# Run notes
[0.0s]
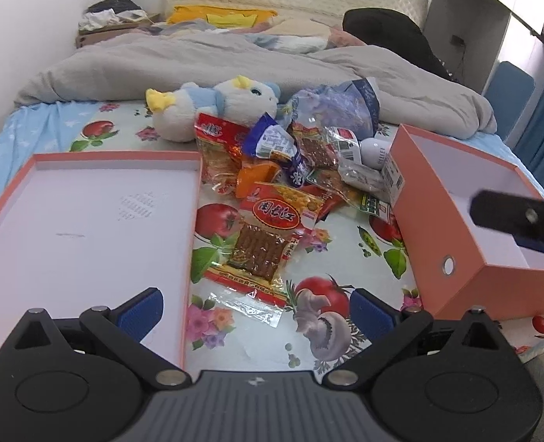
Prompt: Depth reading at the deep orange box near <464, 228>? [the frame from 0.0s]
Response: 26.6 centimeters

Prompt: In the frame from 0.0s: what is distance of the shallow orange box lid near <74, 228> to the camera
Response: 31.7 centimeters

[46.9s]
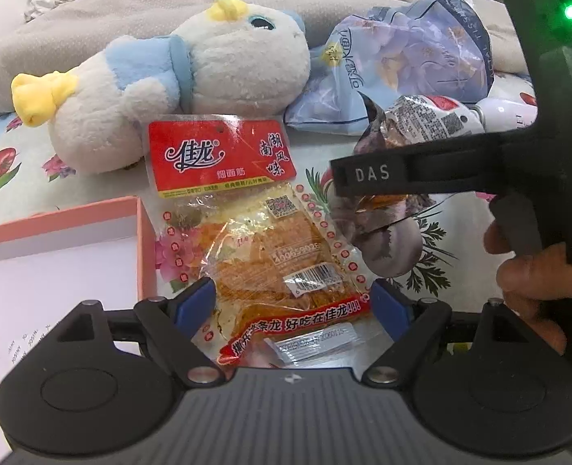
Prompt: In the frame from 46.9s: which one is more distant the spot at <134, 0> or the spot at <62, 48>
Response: The spot at <134, 0>

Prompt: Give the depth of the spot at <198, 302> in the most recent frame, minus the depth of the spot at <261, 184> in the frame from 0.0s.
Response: -25.3 centimeters

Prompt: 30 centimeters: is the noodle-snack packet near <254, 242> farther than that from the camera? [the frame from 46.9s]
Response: No

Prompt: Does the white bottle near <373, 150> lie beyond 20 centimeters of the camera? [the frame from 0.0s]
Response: Yes

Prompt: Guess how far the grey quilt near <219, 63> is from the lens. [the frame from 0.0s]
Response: 63.4 centimeters

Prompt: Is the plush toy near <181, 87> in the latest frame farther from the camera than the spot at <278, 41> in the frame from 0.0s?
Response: No

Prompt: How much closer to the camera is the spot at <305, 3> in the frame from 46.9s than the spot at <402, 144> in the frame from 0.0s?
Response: 13.9 centimeters

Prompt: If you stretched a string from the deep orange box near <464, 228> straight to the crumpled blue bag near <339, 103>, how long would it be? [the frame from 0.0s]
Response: 35.5 centimeters

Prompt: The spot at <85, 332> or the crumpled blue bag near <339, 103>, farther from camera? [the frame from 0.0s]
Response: The crumpled blue bag near <339, 103>

